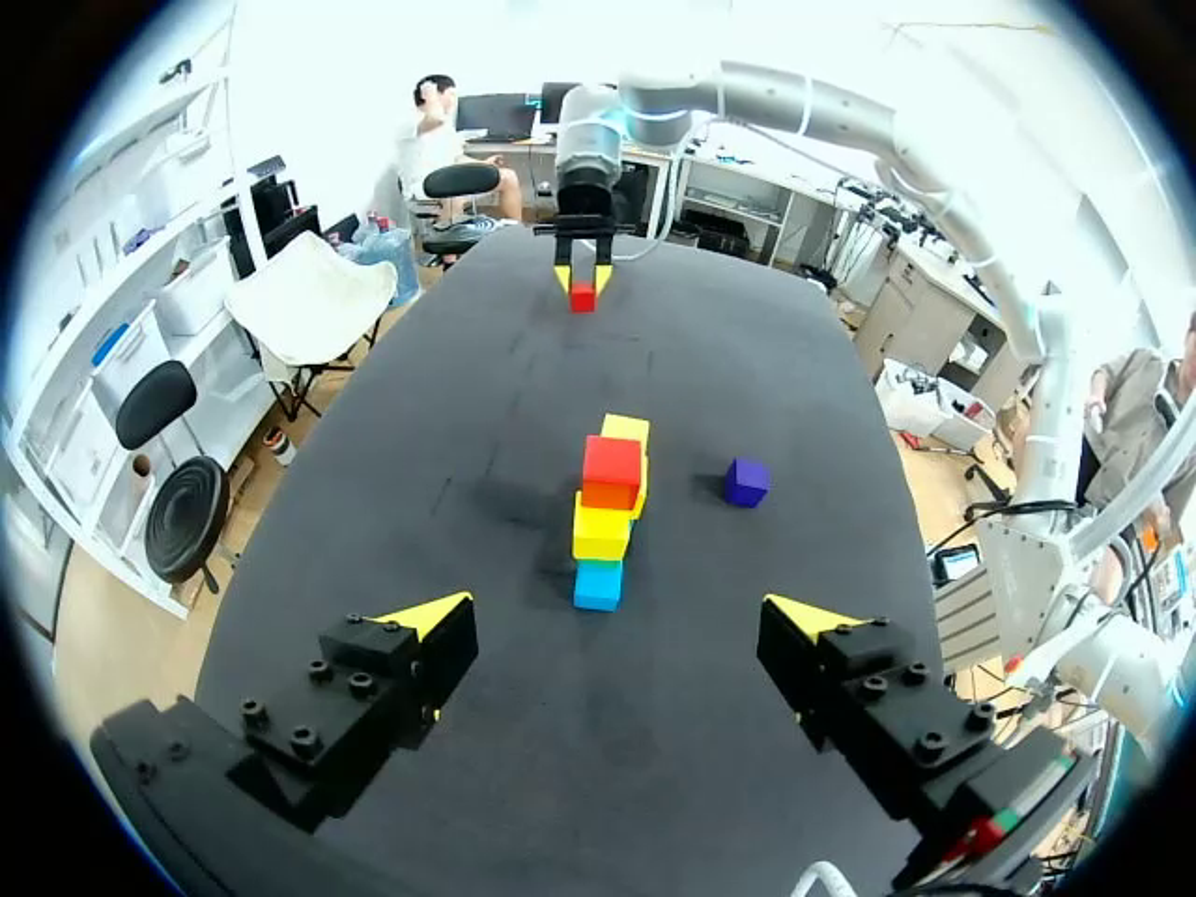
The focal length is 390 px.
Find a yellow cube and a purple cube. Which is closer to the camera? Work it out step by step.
Yellow cube: at (600, 527), depth ≈ 21.6 cm
Purple cube: at (744, 486), depth ≈ 32.4 cm
Depths: 21.6 < 32.4
Closer: yellow cube
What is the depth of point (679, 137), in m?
0.414
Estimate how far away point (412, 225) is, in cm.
201.6
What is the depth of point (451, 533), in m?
0.294
